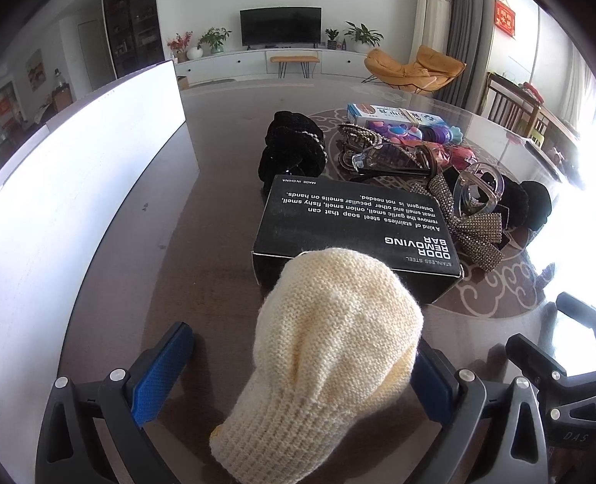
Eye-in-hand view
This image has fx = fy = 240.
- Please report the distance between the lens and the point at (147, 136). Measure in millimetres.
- ~198 millimetres
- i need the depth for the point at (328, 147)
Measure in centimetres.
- ~22.5 centimetres
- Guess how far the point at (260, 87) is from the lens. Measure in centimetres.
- ~38.7 centimetres
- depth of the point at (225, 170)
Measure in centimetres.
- ~19.9 centimetres
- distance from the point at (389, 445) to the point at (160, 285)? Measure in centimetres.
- ~15.7 centimetres
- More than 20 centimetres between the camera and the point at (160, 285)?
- no
